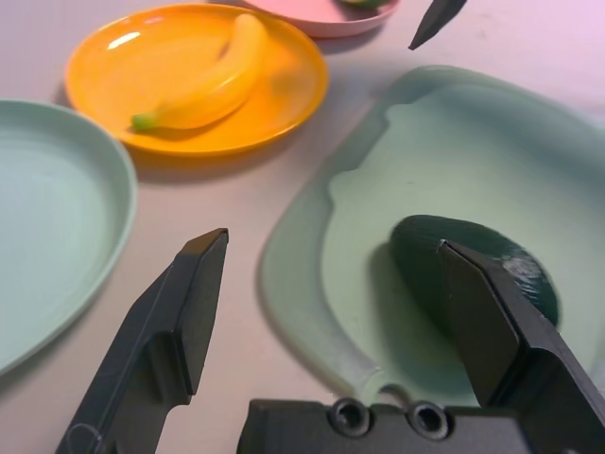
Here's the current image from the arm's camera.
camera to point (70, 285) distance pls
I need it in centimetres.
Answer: 19 cm
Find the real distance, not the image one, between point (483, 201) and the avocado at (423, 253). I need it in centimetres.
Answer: 10 cm
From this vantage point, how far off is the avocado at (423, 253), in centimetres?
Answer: 18 cm
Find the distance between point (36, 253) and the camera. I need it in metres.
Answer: 0.20 m
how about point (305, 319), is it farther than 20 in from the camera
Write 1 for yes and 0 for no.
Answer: 0
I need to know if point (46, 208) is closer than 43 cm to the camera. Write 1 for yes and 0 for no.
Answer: 1
